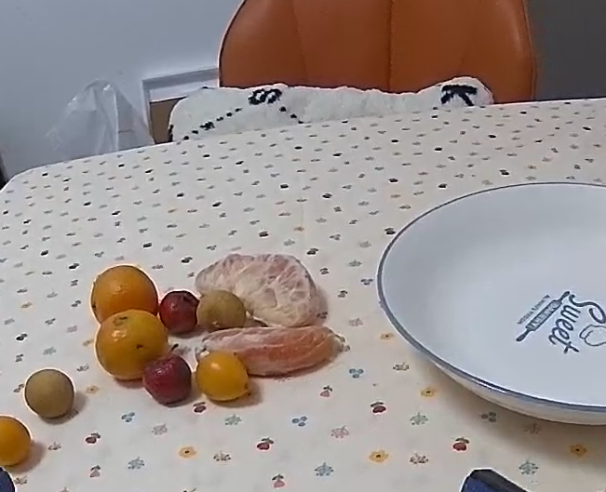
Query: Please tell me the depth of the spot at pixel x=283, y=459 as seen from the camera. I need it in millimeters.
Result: Close to 301 mm.
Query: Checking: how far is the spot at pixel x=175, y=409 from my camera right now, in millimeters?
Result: Looks like 339 mm.
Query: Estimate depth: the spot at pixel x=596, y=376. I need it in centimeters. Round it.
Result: 31 cm from the camera.
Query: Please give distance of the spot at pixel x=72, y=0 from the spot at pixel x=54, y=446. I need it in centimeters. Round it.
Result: About 176 cm, straight-line.
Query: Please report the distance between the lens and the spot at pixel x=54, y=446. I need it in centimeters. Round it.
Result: It's 32 cm away.
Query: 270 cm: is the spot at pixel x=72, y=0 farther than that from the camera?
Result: Nope
